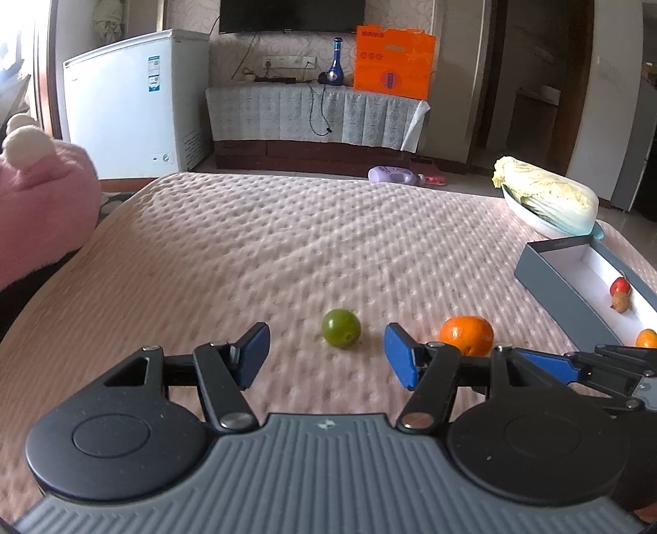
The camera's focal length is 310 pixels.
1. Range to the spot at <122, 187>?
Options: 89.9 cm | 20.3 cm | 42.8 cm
42.8 cm
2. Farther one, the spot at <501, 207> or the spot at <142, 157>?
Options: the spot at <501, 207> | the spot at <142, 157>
the spot at <142, 157>
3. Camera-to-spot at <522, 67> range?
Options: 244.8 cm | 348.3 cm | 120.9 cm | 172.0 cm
244.8 cm
